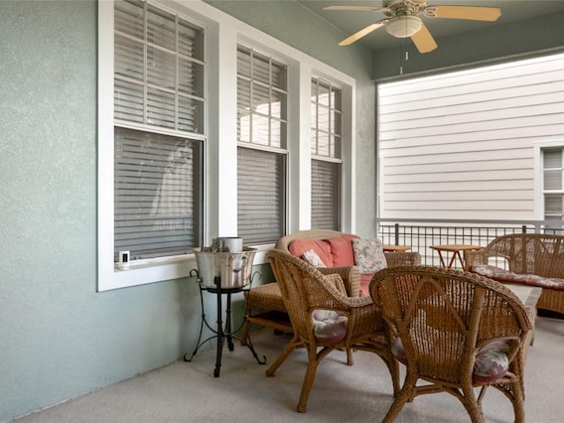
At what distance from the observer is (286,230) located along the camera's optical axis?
446 cm

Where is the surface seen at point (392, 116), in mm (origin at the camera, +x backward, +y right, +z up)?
(-6943, 1821, 1562)

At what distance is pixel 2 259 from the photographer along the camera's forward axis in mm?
2116

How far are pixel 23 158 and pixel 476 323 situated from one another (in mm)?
2339

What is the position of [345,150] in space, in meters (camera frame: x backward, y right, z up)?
(-5.37, 0.80, 0.78)

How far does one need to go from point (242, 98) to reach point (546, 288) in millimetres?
3283

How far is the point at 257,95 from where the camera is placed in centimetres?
406

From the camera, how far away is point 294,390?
2567mm

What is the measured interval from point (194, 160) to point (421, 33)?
2.09 meters

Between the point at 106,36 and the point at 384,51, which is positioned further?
the point at 384,51

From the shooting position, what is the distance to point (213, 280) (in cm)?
282

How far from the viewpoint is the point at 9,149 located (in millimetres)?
2138

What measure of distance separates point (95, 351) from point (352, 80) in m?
4.23

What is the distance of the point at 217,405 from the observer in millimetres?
2366

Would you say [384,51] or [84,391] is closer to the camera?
[84,391]

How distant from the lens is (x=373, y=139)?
586 centimetres

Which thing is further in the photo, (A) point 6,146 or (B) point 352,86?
(B) point 352,86

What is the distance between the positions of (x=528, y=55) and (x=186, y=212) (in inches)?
167

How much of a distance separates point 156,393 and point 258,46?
3.06m

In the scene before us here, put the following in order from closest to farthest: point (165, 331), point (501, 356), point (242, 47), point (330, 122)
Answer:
point (501, 356) < point (165, 331) < point (242, 47) < point (330, 122)

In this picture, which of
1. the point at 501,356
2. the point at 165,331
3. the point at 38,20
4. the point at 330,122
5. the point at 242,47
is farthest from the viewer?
the point at 330,122

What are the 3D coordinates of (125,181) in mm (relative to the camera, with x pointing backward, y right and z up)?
(-2885, -1086, 210)

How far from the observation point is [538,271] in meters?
4.36
